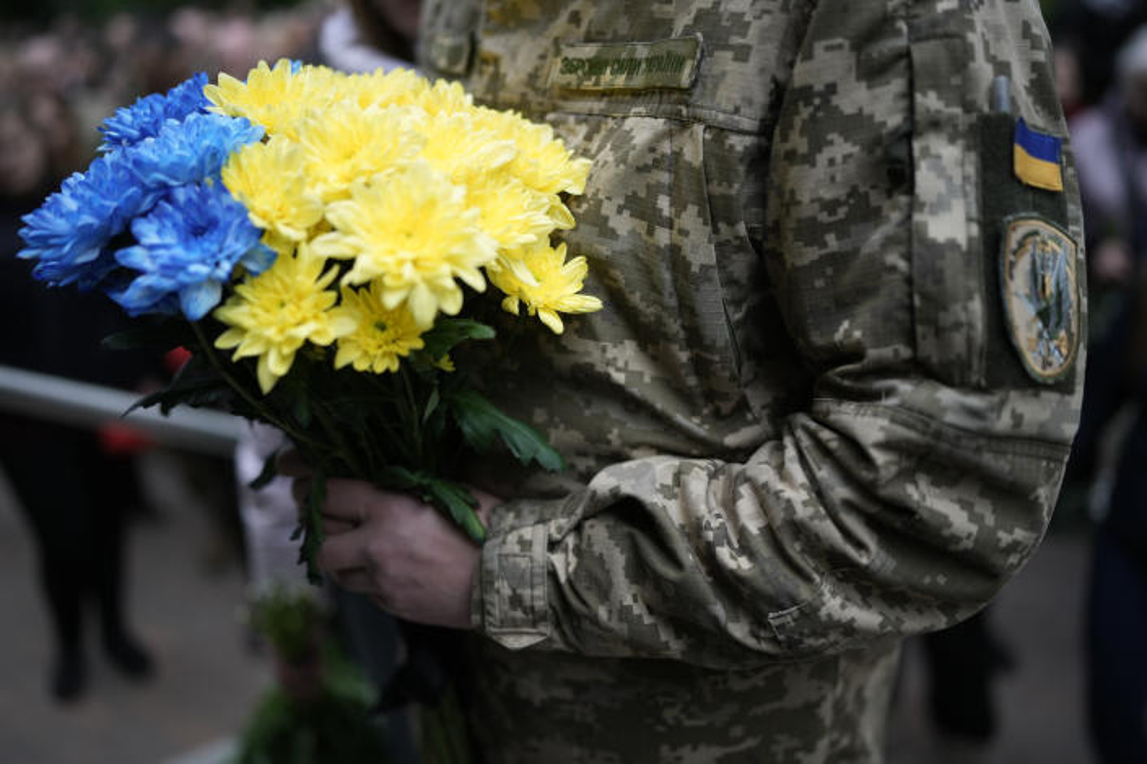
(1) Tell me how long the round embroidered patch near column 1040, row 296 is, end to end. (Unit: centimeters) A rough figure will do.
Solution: 10
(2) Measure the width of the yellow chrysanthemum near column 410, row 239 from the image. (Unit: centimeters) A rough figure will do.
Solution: 10
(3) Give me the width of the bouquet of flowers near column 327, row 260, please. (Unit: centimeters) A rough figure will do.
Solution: 31
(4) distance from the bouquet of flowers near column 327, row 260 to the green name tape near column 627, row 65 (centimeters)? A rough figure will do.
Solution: 24
